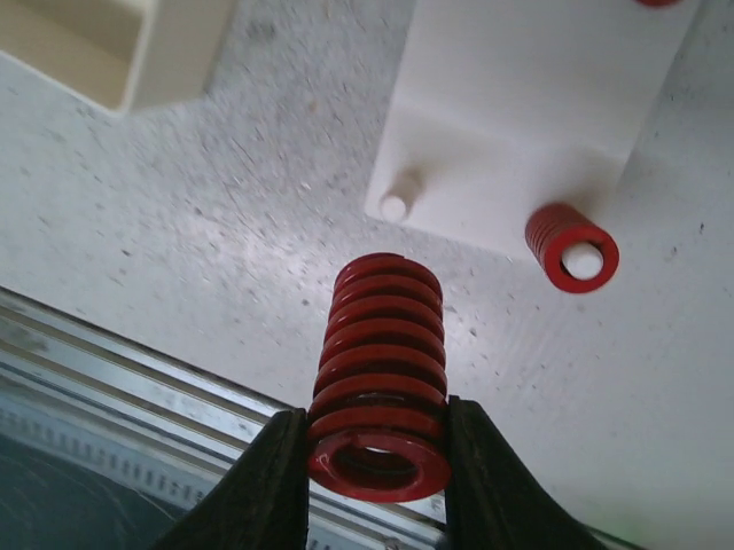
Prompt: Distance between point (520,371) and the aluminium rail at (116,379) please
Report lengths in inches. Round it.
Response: 11

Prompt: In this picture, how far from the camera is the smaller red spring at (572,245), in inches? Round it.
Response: 7

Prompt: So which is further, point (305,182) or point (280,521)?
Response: point (305,182)

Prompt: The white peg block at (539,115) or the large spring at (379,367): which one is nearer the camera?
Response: large spring

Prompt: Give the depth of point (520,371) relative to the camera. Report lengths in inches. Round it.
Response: 11

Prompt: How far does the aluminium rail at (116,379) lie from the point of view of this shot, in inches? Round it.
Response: 13

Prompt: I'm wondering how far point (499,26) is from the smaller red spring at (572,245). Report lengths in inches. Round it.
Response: 4

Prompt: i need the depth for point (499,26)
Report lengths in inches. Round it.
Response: 8

